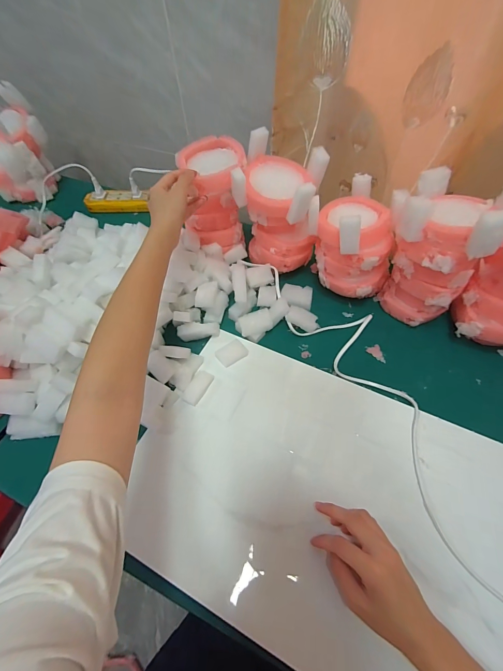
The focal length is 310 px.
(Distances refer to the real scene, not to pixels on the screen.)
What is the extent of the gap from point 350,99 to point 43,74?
77.8 centimetres

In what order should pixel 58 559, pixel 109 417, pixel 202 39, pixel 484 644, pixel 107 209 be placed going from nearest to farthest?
pixel 58 559, pixel 109 417, pixel 484 644, pixel 202 39, pixel 107 209

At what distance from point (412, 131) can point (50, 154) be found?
3.140 feet

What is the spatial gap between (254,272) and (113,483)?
0.383 m

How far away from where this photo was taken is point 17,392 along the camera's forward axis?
15.46 inches

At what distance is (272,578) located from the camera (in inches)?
12.64

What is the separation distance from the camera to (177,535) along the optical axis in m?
0.341

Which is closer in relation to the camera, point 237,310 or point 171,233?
point 171,233

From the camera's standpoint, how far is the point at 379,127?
0.518m

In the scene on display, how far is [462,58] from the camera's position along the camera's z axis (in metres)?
0.384

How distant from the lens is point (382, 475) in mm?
372

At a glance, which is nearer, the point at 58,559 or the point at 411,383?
the point at 58,559

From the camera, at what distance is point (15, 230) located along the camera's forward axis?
0.577 m

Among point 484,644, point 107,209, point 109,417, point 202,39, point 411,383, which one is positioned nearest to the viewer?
point 109,417

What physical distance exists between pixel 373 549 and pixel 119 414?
0.851ft

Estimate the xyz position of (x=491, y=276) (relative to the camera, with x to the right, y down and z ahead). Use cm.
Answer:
(32.0, -7.8, 41.2)

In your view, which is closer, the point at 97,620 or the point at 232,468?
the point at 97,620

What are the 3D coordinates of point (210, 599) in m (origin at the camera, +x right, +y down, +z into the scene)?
(-0.041, 0.266, 0.311)

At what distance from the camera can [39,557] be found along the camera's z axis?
0.562ft

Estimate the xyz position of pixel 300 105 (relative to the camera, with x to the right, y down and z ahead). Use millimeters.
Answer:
(88, -415, 556)

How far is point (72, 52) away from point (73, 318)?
69.1 cm

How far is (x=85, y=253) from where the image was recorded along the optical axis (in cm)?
48.6

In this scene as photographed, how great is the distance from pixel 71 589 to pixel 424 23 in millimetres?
668
